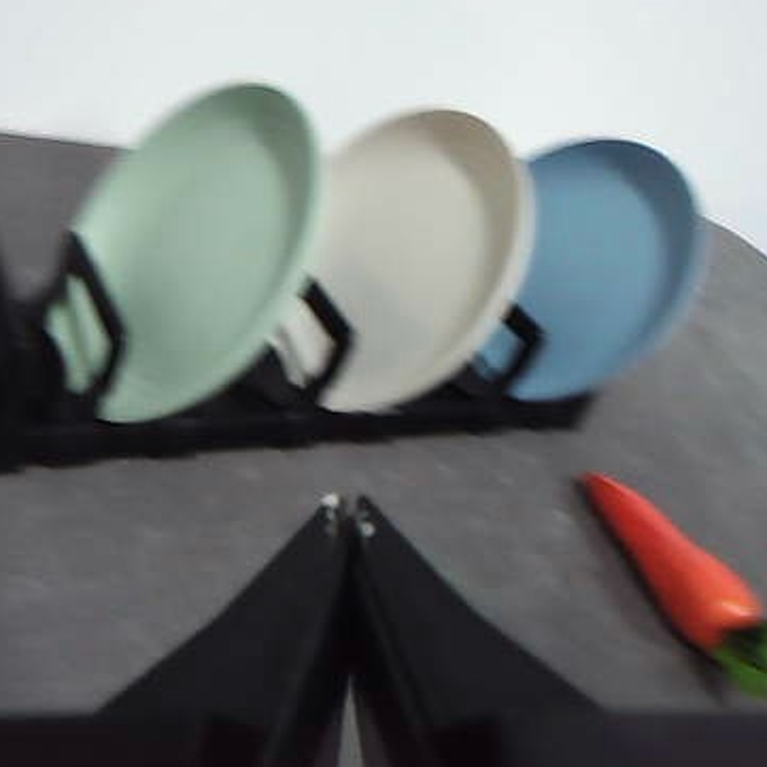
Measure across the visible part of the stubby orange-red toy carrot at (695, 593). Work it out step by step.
True size ≈ 4.2 cm
Edge pixels: (672, 625), (719, 562)
Apparent size = sqrt((719 - 672)^2 + (625 - 562)^2) = 79 px
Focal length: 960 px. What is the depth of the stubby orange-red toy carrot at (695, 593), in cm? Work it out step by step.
Distance from the camera = focal length * true size / apparent size = 960 * 4.2 / 79 = 51.0 cm
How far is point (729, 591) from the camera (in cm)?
50.2
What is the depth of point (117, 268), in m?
0.570
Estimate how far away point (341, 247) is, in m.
0.620
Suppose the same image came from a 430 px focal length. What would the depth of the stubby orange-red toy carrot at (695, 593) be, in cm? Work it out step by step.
Distance from the camera = focal length * true size / apparent size = 430 * 4.2 / 79 = 22.9 cm
